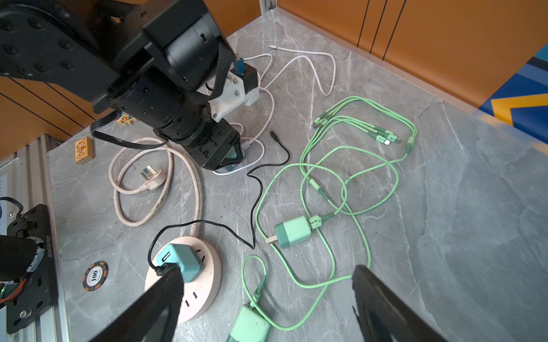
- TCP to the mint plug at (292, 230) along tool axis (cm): 13.1
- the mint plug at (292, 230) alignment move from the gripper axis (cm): 3.1 to the right, then 9.7 down
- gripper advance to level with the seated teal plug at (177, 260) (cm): 9.3
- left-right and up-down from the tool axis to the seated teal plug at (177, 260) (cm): 10.8 to the left, then 10.6 down
